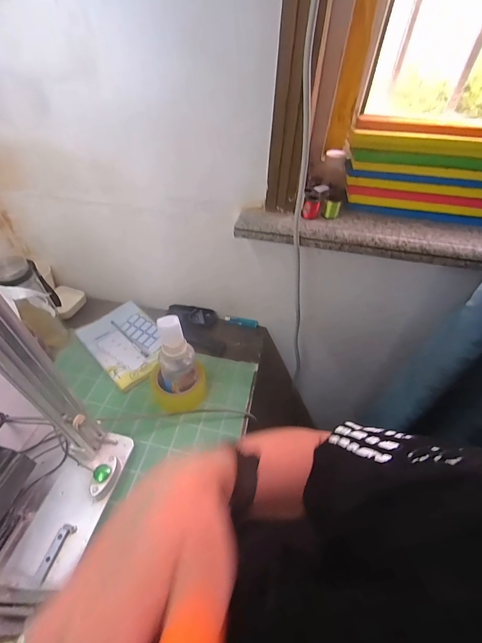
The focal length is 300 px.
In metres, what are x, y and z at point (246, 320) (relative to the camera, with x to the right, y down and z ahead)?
(0.013, -0.002, 0.709)

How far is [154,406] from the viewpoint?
577 millimetres

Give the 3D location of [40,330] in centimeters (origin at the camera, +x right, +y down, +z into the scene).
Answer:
(-40.4, 1.7, 60.4)

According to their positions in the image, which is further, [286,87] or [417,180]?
[417,180]

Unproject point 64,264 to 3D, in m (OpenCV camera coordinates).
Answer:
(-0.419, -0.135, 0.712)

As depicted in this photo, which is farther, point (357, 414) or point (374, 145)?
point (357, 414)

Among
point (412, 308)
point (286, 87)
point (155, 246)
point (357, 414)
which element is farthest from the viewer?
point (357, 414)

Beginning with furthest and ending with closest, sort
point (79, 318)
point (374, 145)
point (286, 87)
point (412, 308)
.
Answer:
point (79, 318)
point (412, 308)
point (374, 145)
point (286, 87)

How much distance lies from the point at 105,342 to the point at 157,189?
34.1cm

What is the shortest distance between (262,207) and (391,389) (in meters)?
0.49

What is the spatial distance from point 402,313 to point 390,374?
0.532 feet

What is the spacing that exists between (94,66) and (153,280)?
14.56 inches

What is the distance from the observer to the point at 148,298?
2.354 feet

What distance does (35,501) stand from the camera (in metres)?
0.45

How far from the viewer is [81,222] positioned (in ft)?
2.02

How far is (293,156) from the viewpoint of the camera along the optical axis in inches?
17.36

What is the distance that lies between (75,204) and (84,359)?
313 mm

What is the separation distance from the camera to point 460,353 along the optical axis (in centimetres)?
48.4

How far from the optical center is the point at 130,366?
24.29 inches

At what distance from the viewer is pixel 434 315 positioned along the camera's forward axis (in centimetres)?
50.8

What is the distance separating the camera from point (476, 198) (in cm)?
46.8

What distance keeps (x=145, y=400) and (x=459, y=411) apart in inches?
25.20

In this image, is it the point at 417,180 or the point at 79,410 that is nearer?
the point at 79,410
